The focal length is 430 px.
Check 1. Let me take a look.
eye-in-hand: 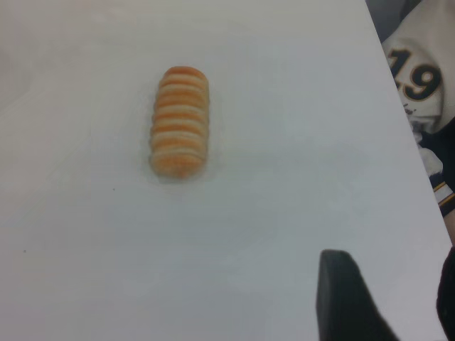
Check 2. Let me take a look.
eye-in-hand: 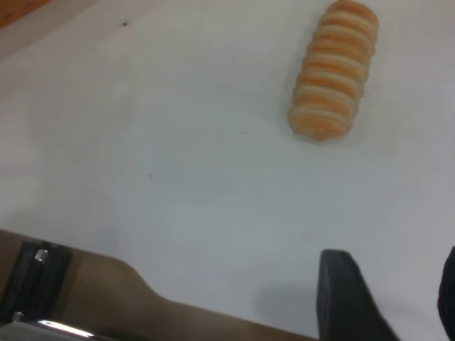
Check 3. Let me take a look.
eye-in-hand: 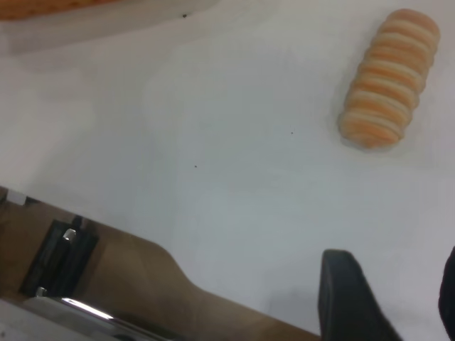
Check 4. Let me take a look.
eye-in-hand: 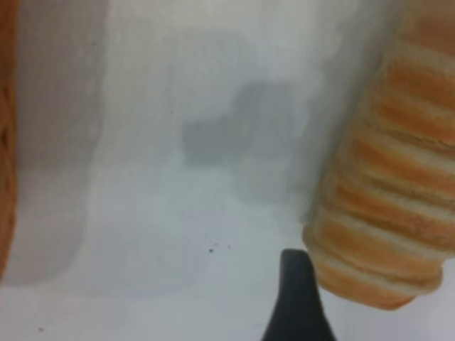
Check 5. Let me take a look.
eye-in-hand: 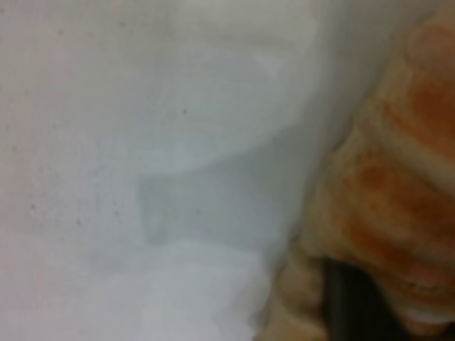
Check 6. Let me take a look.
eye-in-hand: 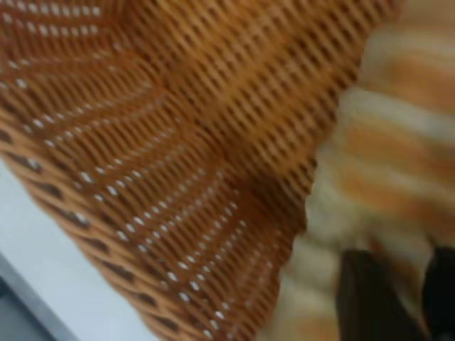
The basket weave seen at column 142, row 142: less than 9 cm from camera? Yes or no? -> no
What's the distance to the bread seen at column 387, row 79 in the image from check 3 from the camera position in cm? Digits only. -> 40.0
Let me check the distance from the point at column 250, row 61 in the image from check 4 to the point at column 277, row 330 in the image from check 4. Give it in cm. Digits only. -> 12.2
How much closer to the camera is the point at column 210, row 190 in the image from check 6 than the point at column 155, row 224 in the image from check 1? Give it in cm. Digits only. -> 24.2
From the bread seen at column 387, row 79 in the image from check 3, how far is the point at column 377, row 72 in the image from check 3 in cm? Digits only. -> 1.2
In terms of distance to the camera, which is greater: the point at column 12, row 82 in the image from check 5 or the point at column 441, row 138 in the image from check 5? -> point at column 12, row 82 in the image from check 5
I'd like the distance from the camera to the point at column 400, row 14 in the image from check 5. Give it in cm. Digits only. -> 10.1
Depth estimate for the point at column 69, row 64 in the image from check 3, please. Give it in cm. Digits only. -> 46.5
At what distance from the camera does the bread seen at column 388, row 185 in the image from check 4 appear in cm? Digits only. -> 16.4
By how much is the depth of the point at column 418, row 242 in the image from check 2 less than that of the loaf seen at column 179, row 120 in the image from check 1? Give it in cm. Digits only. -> 6.4
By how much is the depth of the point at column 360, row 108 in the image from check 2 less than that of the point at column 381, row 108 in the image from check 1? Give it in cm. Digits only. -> 11.1
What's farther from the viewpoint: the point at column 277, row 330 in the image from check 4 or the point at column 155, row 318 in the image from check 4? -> point at column 155, row 318 in the image from check 4
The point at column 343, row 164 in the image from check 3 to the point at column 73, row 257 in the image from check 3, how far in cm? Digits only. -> 95.8
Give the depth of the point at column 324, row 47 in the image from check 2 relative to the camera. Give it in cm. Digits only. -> 41.5
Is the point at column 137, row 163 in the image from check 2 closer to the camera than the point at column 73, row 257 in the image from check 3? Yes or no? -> yes
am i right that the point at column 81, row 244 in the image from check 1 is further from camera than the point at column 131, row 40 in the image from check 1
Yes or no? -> no
